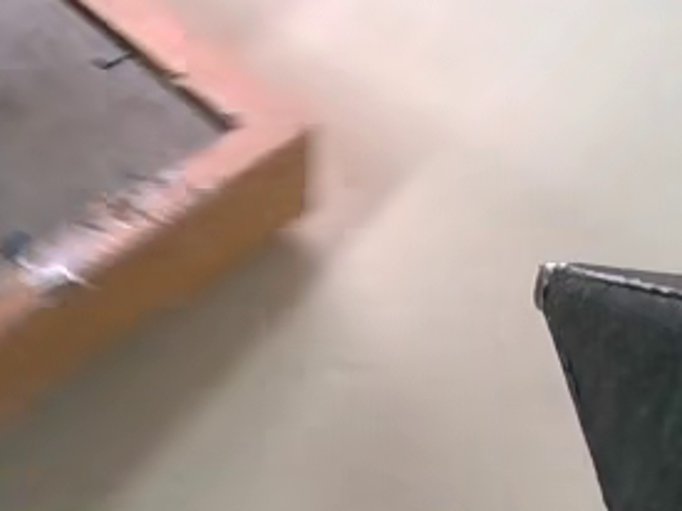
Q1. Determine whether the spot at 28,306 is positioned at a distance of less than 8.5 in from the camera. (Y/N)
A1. Y

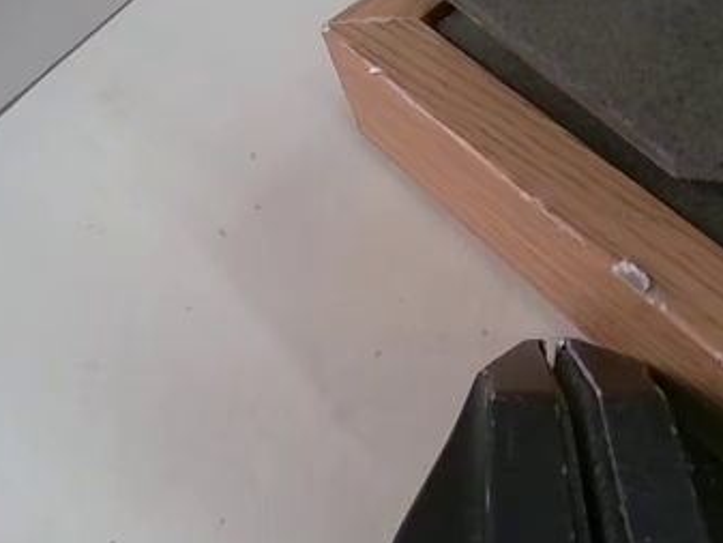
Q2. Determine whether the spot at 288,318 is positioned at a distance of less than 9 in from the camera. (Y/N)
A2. Y

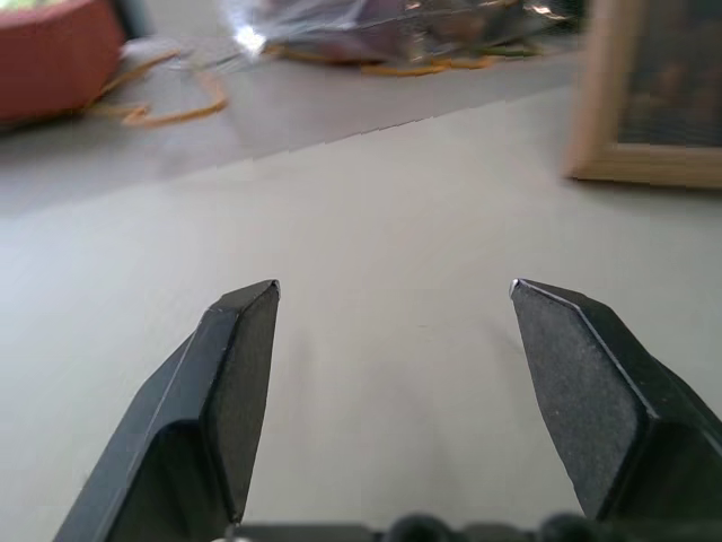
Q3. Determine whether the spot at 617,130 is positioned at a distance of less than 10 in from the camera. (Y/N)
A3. Y

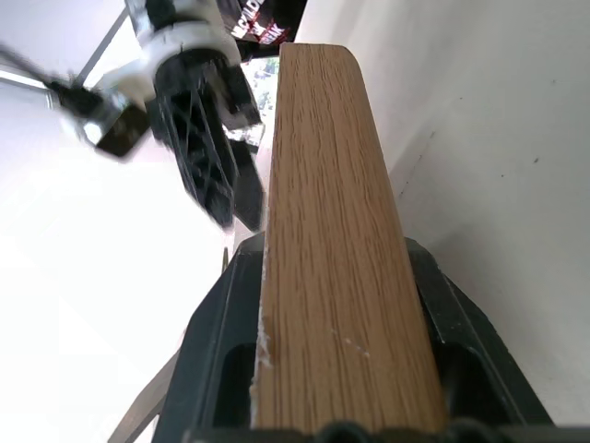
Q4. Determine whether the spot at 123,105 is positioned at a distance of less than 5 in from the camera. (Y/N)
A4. N

